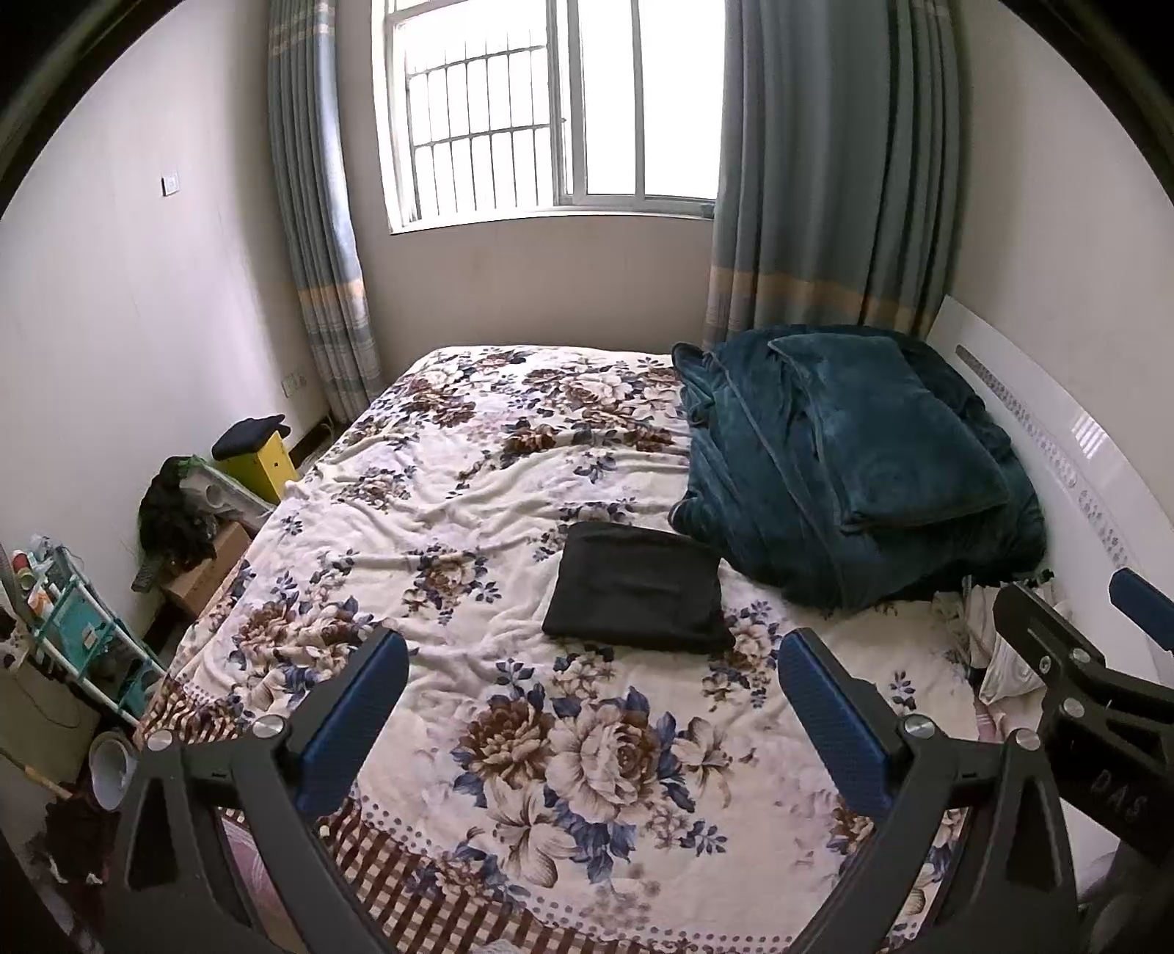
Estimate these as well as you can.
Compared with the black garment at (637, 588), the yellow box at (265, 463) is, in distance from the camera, farther.
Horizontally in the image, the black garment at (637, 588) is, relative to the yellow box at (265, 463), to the right.
